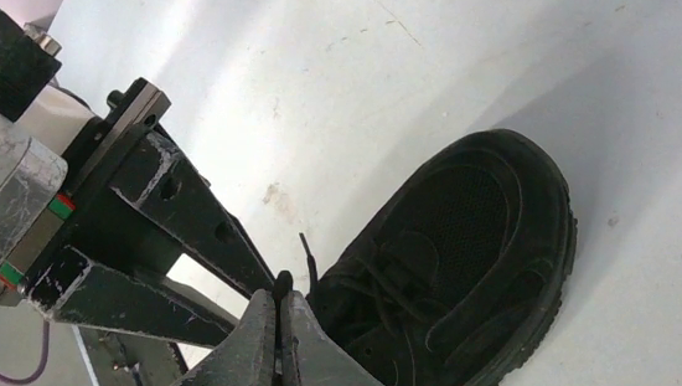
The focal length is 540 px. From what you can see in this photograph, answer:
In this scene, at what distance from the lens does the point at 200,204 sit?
17.0 centimetres

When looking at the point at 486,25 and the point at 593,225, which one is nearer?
the point at 593,225

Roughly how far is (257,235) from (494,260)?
20.7cm

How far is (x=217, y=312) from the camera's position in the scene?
0.195 m

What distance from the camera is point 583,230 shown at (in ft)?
0.937

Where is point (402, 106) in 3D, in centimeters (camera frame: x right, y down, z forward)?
(3.7, -5.4, 34.8)

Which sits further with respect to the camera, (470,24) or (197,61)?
(197,61)

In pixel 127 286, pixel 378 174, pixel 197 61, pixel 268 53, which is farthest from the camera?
pixel 197 61

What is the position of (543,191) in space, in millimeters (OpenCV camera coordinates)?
(89, 0, 248)

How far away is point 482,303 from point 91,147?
7.15 inches

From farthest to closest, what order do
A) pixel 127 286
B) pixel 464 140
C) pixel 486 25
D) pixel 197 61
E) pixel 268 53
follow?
pixel 197 61, pixel 268 53, pixel 486 25, pixel 464 140, pixel 127 286

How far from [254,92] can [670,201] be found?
0.921 ft

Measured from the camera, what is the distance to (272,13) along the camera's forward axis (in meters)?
0.415

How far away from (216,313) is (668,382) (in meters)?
0.214

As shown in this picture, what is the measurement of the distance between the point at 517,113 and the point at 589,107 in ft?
0.115

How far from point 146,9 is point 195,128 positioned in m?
0.144

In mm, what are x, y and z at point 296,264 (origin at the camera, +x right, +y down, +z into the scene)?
(-32, 52, 383)

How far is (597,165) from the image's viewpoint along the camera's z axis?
0.936 feet

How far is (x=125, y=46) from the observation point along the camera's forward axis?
0.521 metres

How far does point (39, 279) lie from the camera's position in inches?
5.71

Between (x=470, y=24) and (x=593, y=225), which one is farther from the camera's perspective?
(x=470, y=24)

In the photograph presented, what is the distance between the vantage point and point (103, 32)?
54.6cm

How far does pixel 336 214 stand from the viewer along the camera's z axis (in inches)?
14.52
